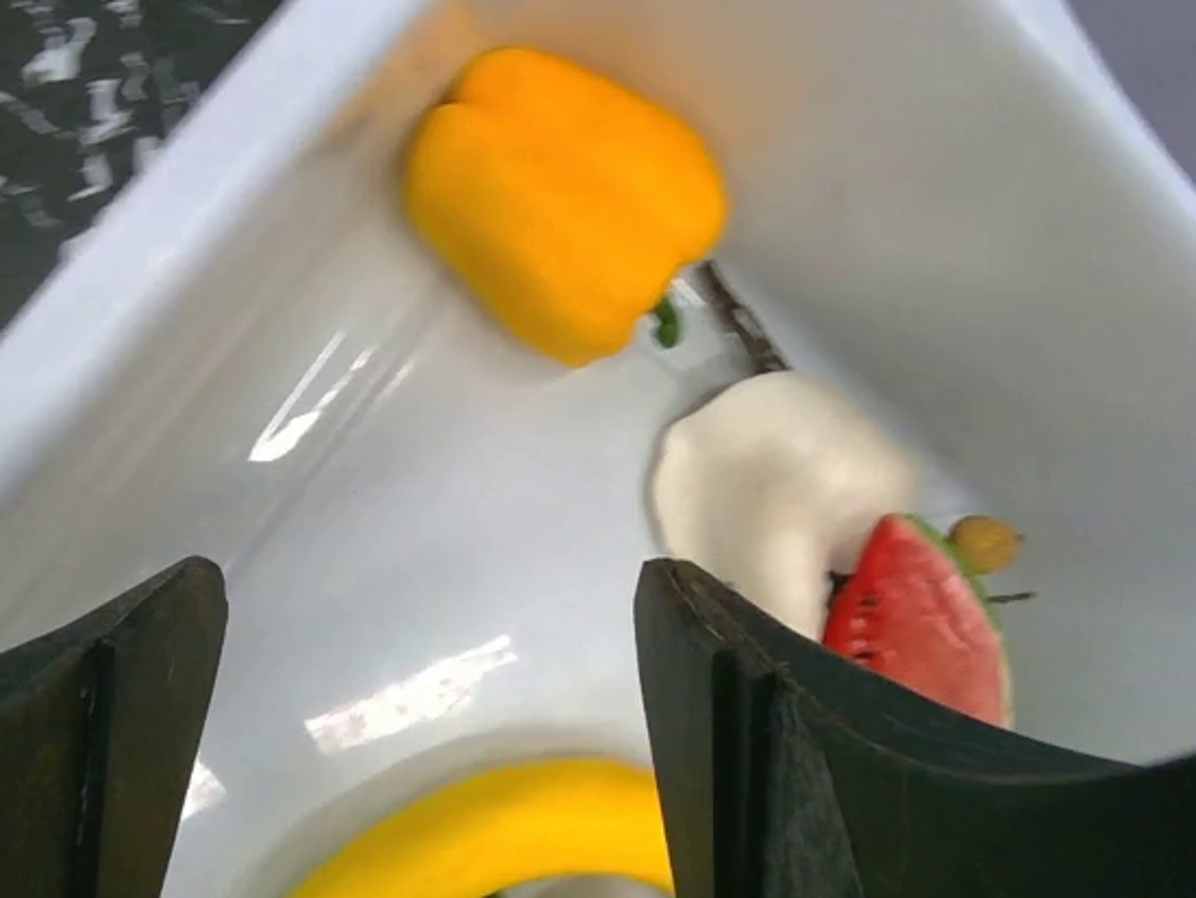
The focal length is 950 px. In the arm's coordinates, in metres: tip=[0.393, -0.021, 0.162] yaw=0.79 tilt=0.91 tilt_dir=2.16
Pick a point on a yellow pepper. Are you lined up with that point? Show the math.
Yellow pepper: pixel (564, 198)
Going straight down, the gripper lands at: (323, 530)
Error right in the image ≈ 0.054 m
Error up in the image ≈ 0.087 m
Image right, in the arm's axes = (cos(yaw), sin(yaw)) = (cos(0.79), sin(0.79)) = (0.704, 0.710)
Image up, in the arm's axes = (-sin(yaw), cos(yaw)) = (-0.710, 0.704)
Move = error right × image right + error up × image up = 0.054 × (0.704, 0.710) + 0.087 × (-0.710, 0.704) = (-0.024, 0.100) m
Goal = tip + move = (0.393, -0.021) + (-0.024, 0.100) = (0.369, 0.079) m
Length of the move = √((-0.024)² + 0.100²) = 0.103 m
Lined up (within 0.02 m)? 0.103 ≥ 0.02, so no
